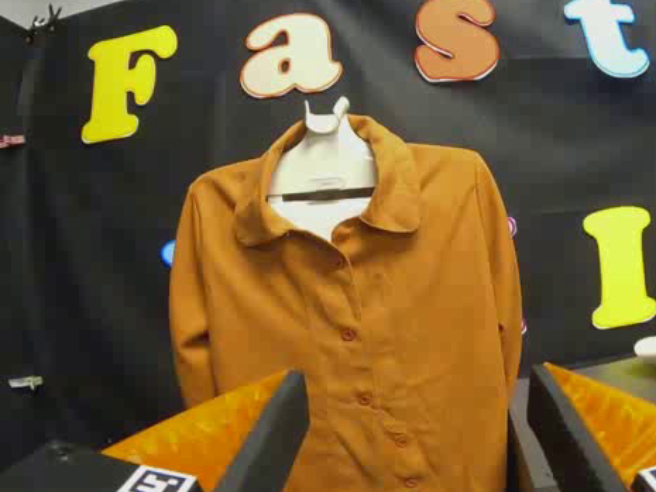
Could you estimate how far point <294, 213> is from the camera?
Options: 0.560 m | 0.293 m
0.560 m
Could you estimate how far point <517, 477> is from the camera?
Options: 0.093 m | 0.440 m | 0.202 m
0.440 m
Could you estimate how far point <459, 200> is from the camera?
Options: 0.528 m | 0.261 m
0.528 m
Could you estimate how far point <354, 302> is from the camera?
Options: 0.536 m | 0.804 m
0.536 m
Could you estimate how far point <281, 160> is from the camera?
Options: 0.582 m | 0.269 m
0.582 m
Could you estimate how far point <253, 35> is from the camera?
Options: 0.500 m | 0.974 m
0.974 m
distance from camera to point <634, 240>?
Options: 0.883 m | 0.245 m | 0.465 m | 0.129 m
0.883 m
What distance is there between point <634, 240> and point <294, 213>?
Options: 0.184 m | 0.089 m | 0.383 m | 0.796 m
0.796 m
